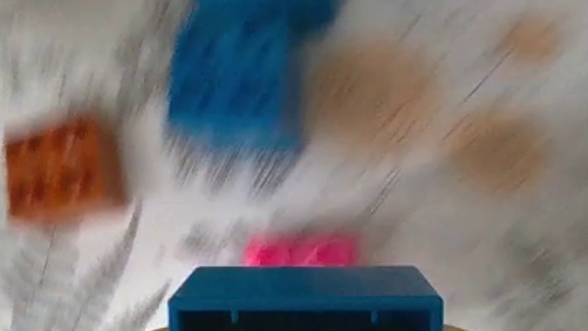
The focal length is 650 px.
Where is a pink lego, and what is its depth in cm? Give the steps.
Pixel: (322, 249)
Edges: (245, 250), (356, 250)
Apparent span = 356 - 245 = 111 px
Real span ~ 3.1 cm
Distance from the camera = focal length * real span / apparent span = 650 * 3.1 / 111 = 18.2 cm
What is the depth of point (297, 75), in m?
0.215
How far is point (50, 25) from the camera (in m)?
0.239
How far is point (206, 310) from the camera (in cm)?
7.5
